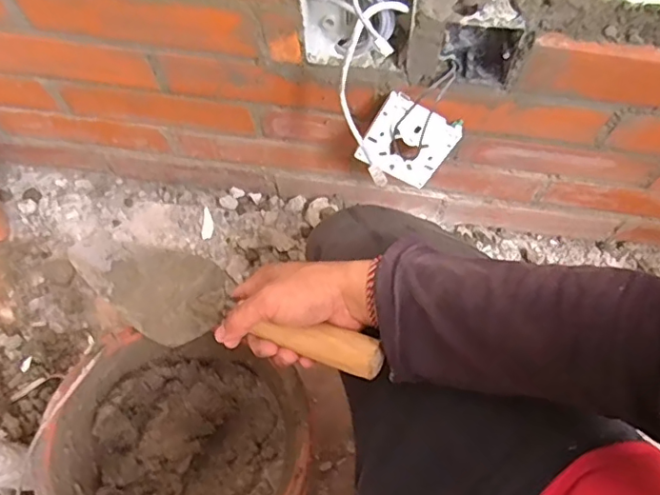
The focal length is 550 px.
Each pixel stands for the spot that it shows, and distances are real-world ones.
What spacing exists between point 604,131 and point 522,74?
0.414ft

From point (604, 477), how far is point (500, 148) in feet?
1.263

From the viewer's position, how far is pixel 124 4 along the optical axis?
53.1cm

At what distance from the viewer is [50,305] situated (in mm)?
748

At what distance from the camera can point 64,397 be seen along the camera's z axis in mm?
522

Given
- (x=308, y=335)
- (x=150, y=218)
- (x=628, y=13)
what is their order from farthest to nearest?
1. (x=150, y=218)
2. (x=628, y=13)
3. (x=308, y=335)

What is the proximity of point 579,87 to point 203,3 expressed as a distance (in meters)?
0.364

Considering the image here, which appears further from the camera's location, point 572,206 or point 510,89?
point 572,206

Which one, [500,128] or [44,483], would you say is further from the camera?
[500,128]

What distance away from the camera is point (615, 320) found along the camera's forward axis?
328 mm

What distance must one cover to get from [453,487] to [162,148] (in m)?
0.573

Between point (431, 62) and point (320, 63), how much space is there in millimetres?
111

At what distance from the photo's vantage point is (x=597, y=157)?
0.611 meters

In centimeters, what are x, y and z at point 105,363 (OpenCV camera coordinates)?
(-22.1, 11.4, 56.0)

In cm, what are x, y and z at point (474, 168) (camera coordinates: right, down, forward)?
(18.0, -9.9, 67.5)

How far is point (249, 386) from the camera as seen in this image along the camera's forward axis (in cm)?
59.7

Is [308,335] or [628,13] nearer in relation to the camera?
[308,335]

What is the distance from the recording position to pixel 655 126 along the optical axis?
549mm

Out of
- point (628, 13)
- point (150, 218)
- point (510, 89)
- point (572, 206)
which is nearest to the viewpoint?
point (628, 13)

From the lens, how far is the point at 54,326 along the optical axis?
0.735 metres

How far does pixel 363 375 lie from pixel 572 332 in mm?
156

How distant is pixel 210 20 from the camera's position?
1.739 ft

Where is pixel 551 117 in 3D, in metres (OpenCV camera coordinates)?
(0.235, -0.138, 0.570)
